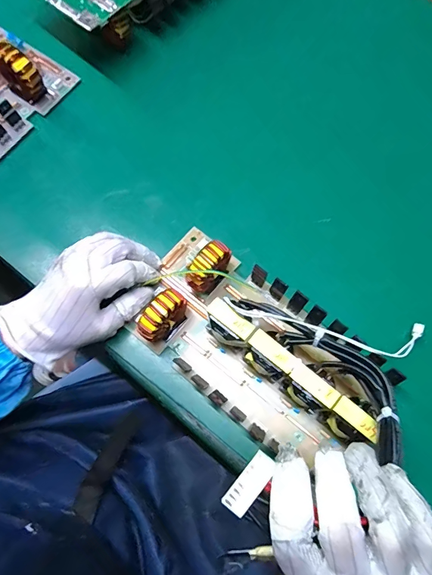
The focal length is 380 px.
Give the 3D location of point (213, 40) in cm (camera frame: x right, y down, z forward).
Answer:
(-0.1, -30.1, 51.2)

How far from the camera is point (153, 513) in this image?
0.408 metres

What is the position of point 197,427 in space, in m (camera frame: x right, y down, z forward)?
(-0.017, 0.137, 0.361)

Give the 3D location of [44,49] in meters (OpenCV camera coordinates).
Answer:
(-0.213, -0.293, 0.532)

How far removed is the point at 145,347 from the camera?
0.386 meters

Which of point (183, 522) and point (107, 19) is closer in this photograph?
point (183, 522)

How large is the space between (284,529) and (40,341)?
269mm

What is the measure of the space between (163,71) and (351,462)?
0.493 metres

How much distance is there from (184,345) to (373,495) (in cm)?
23.1

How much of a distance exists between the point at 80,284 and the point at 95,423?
0.206 metres

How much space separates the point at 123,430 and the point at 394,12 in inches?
25.91

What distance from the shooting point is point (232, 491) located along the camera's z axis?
20.7 centimetres

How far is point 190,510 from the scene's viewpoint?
1.358 ft

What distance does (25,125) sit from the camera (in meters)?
0.478

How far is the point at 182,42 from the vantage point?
512 millimetres

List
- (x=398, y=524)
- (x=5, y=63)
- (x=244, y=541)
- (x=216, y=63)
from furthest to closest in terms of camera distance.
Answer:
(x=216, y=63)
(x=5, y=63)
(x=244, y=541)
(x=398, y=524)

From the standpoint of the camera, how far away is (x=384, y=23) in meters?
0.553

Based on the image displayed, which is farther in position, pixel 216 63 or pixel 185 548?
pixel 216 63

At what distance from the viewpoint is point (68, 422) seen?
457mm

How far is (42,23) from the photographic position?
53.3 cm

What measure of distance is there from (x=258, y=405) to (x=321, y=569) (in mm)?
180

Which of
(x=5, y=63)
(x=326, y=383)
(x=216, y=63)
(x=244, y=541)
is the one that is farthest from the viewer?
(x=216, y=63)

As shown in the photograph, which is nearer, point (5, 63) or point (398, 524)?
point (398, 524)
